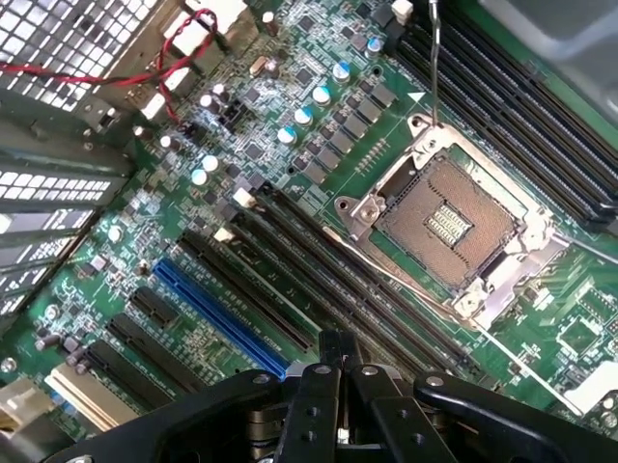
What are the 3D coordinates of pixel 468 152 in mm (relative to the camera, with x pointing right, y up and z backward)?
(81, 42, -192)

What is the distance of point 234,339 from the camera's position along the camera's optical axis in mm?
197

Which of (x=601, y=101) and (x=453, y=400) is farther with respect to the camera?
(x=601, y=101)

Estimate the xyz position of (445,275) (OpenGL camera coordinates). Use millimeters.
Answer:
(71, -20, -197)

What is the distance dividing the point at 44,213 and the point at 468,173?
7.87 inches

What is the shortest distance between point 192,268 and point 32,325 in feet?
0.328

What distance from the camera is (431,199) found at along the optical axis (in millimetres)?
194

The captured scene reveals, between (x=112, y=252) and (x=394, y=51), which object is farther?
(x=112, y=252)

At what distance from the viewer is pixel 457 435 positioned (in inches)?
3.86

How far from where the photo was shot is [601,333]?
0.197 meters

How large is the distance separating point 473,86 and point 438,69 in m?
0.019

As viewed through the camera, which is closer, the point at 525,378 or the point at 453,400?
the point at 453,400

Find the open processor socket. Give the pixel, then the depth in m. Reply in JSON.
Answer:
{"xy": [450, 222], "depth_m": 0.196}

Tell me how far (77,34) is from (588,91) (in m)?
0.226

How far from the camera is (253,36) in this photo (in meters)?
0.191

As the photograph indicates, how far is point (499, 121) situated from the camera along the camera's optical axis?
18.8 centimetres

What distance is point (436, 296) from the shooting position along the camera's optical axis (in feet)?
0.654

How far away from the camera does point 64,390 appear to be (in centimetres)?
19.9
